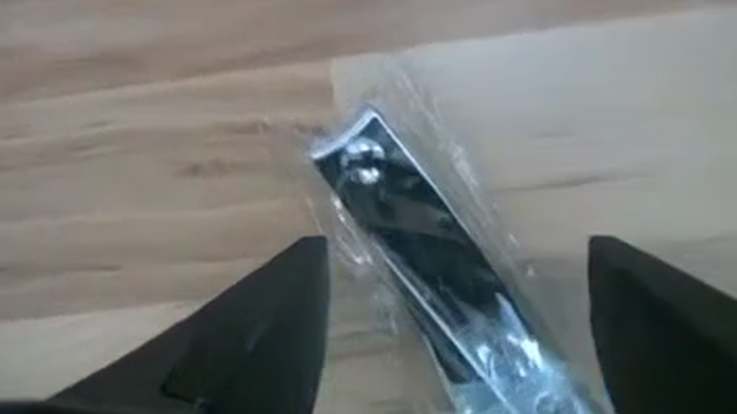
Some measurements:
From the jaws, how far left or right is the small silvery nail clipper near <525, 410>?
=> It's 0.5 in to the right.
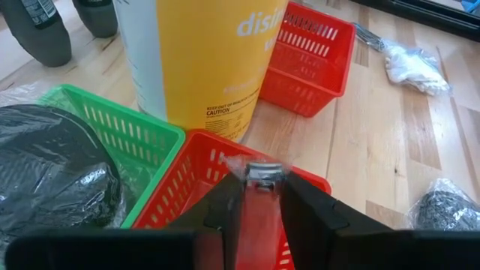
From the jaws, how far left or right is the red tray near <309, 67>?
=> It's 3.4 in to the right.
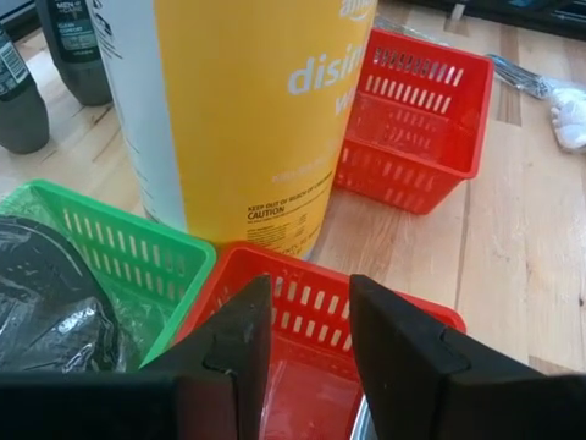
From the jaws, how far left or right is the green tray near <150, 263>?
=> It's 3.2 in to the left.
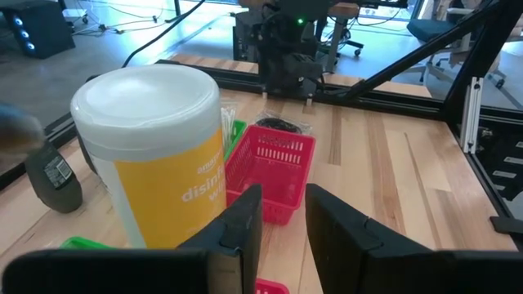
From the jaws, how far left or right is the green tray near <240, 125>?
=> It's 2.0 in to the left.
